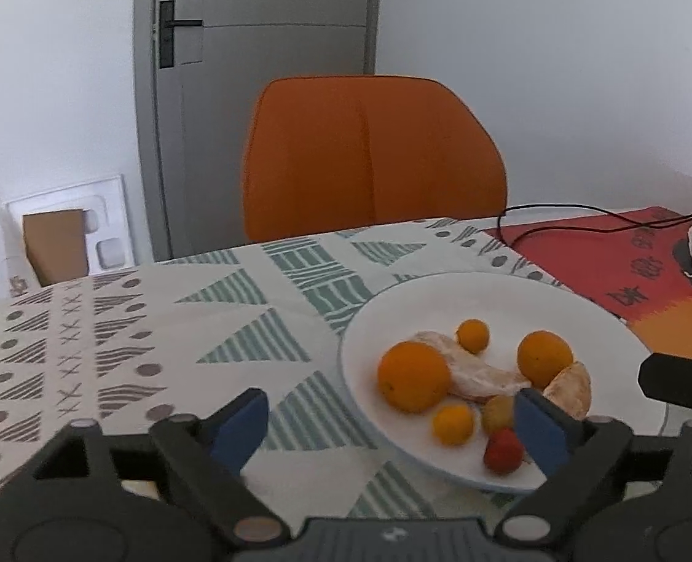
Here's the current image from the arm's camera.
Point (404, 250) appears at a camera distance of 47 cm.
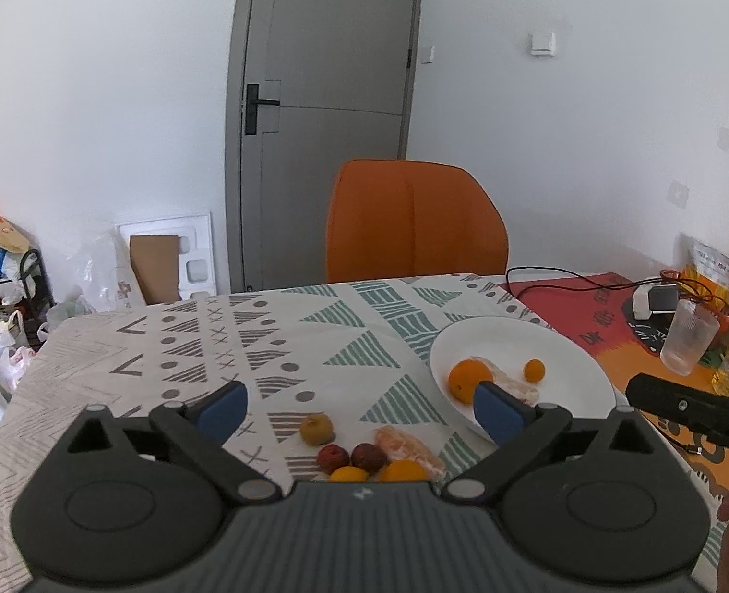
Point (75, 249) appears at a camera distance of 127 cm.
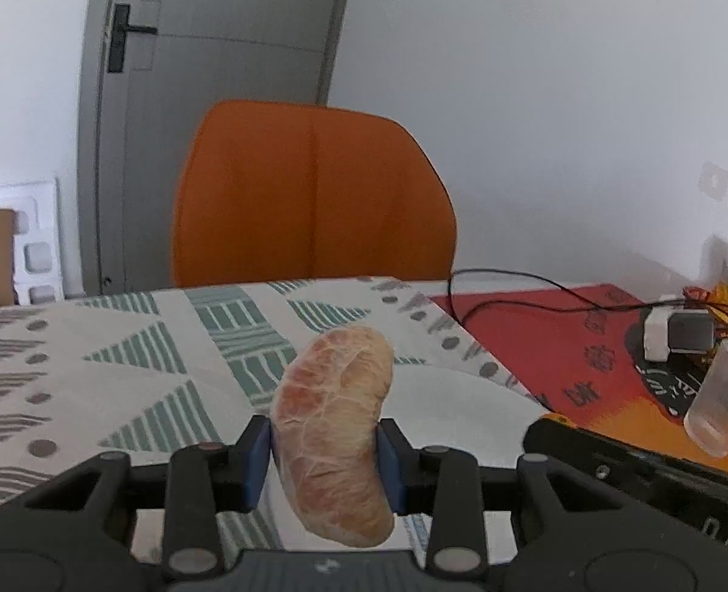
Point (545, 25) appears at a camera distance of 79 cm.
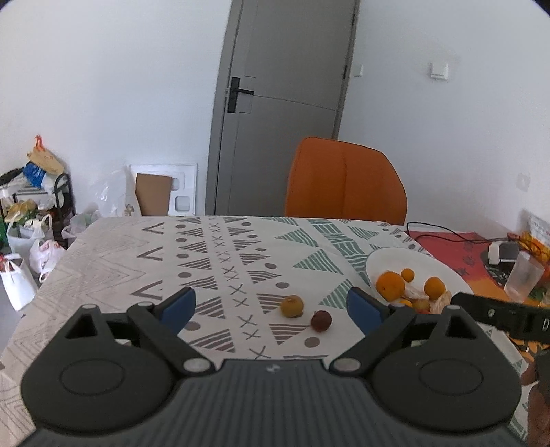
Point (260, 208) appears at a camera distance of 184 cm.
